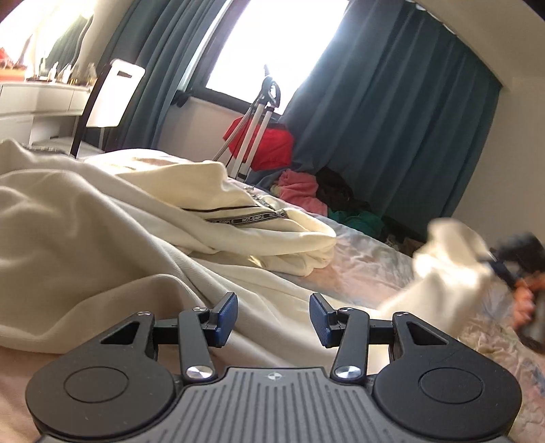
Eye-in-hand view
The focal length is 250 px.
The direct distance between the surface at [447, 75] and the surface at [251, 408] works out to 2.3m.
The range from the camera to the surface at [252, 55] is 1.5m.
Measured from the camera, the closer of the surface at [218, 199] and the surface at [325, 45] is the surface at [218, 199].
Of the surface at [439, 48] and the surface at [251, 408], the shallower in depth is the surface at [251, 408].
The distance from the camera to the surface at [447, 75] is 1.4m.
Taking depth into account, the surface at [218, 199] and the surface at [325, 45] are 1.7m apart.
